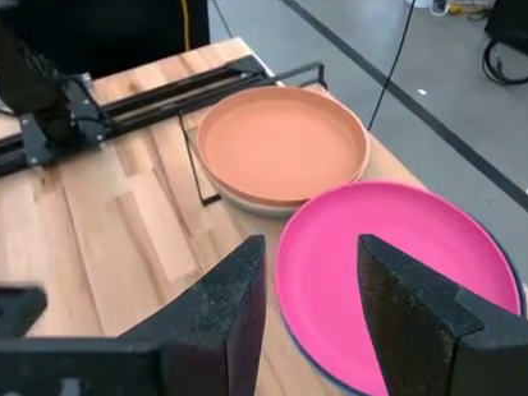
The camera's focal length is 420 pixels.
| lateral move to align with the magenta plate at <347, 266> | 4.8cm right. |
| jaw tips to the magenta plate at <347, 266> forward along the approach axis | 21.2cm. |
